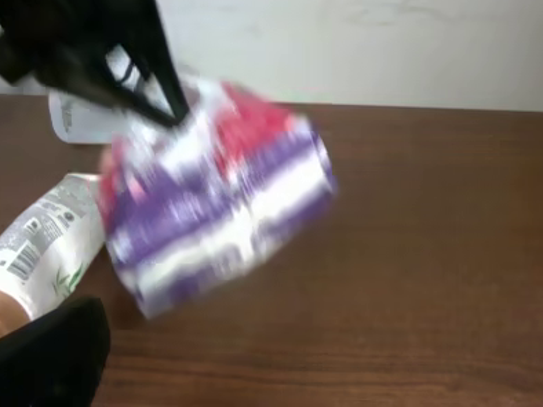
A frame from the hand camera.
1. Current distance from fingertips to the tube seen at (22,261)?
Close to 25.3 centimeters.
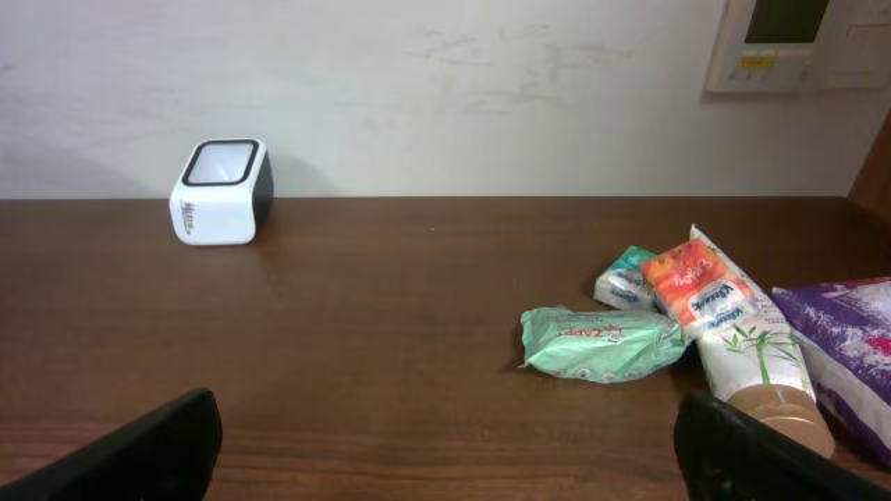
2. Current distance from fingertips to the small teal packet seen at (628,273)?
Close to 35.2 centimeters.
